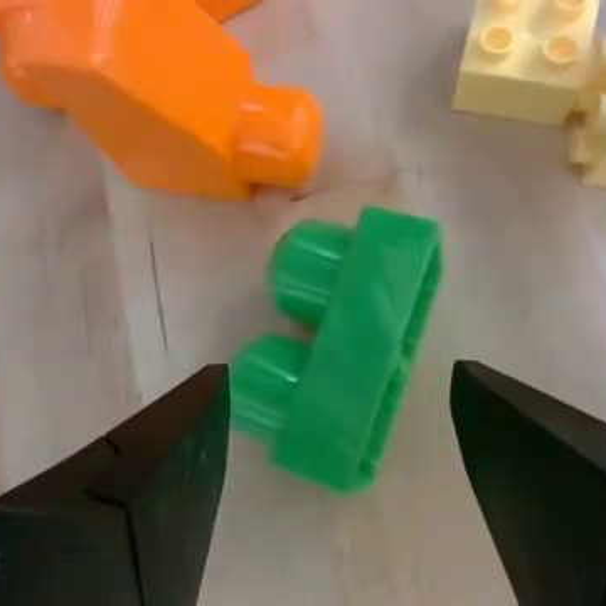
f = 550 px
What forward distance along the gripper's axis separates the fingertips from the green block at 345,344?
14 mm.
